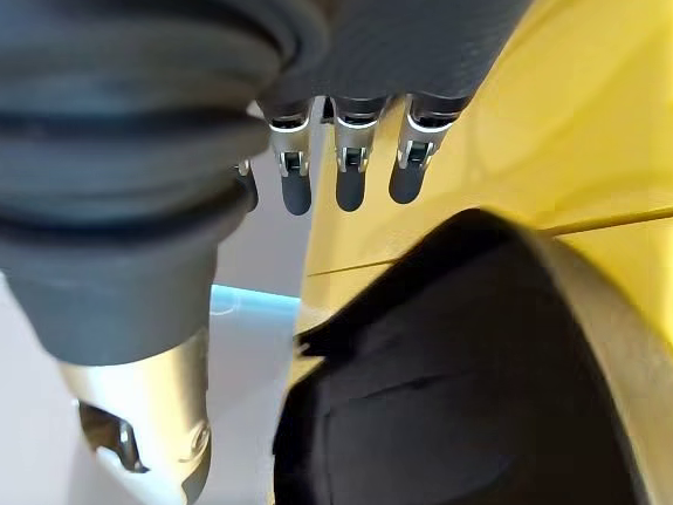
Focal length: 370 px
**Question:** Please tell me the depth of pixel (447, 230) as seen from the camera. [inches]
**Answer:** Depth: 7.6 inches.

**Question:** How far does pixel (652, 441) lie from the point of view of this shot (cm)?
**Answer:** Close to 9.2 centimeters.

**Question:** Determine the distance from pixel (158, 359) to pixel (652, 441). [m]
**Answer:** About 0.120 meters.

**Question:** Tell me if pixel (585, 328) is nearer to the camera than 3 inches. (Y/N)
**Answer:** N

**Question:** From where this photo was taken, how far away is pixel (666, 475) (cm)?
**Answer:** I'd say 9.0 centimeters.

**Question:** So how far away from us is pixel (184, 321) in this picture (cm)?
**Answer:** Depth: 7.2 centimeters.

